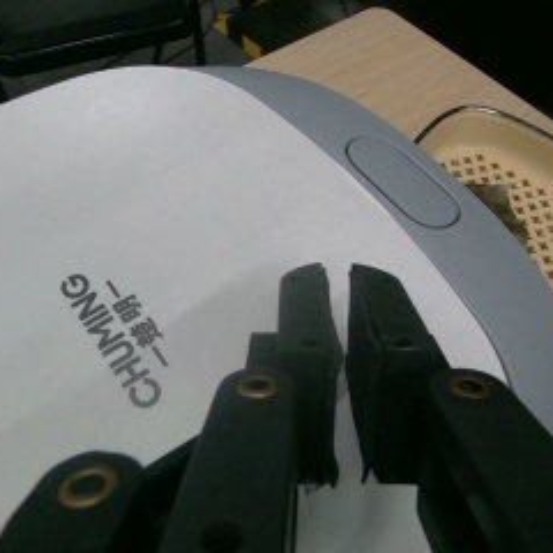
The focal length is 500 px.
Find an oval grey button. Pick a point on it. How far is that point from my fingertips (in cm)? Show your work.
Where the fingertips would meet: pixel (330, 309), depth ≈ 11.4 cm
Oval grey button: pixel (402, 180), depth ≈ 15.1 cm
Ahead = object depth − fingertip depth = 15.1 − 11.4 = 3.7 cm
Right of the fingertips ≈ 2.5 cm
Down from the fingertips ≈ -3.6 cm
Distance = √(ahead² + right² + down²) = √(3.7² + 2.5² + (-3.6)²) = 5.7 cm
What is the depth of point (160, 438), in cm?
8.5
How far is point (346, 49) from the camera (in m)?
0.590
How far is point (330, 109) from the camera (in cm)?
16.7
